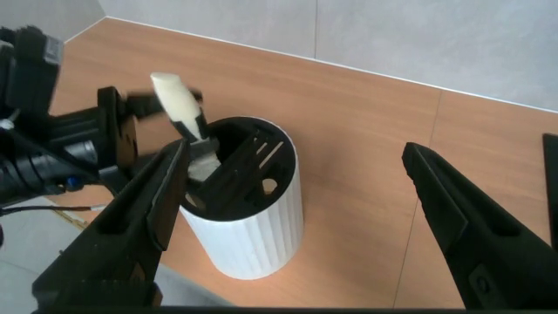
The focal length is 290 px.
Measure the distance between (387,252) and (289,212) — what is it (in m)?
0.210

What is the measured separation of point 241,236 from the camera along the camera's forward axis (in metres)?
0.328

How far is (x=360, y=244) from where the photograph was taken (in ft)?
1.546

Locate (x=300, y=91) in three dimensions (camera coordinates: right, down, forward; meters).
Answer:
(0.057, -0.165, 0.718)

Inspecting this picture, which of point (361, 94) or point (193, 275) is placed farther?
point (361, 94)

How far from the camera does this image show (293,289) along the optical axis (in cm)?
43.6

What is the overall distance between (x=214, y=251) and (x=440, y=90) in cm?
60.8

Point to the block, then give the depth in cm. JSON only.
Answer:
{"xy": [248, 228], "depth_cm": 31.9}

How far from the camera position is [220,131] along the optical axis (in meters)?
0.374

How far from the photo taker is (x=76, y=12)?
90.1 cm

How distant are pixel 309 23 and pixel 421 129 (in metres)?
0.353

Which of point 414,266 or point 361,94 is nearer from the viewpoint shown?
point 414,266

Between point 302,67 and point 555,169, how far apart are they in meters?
0.575

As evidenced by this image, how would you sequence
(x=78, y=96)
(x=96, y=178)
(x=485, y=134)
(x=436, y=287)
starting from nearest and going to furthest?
(x=96, y=178), (x=436, y=287), (x=485, y=134), (x=78, y=96)

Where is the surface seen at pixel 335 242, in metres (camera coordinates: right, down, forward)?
(0.096, 0.143, 0.476)

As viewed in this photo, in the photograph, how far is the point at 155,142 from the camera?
632 mm

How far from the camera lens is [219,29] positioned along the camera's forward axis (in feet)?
2.668

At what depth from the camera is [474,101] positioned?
2.140 ft
